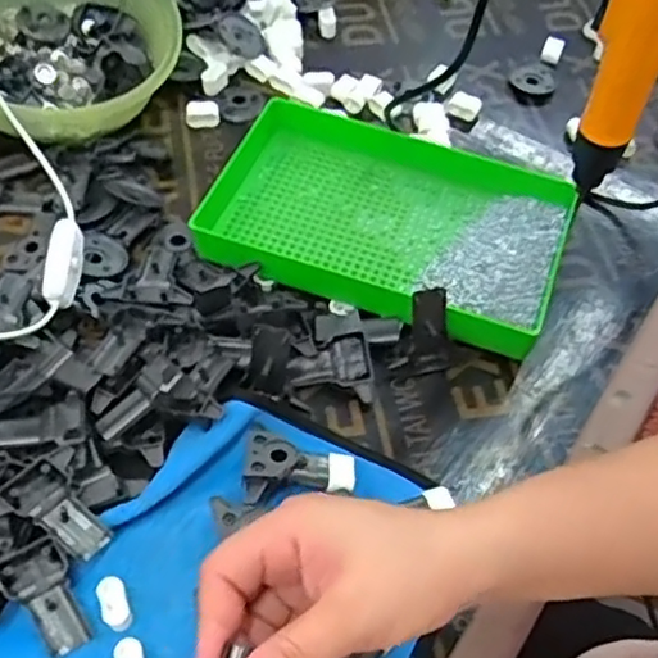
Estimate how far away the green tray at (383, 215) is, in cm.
56.2
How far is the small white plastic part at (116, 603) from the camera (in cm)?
41.5
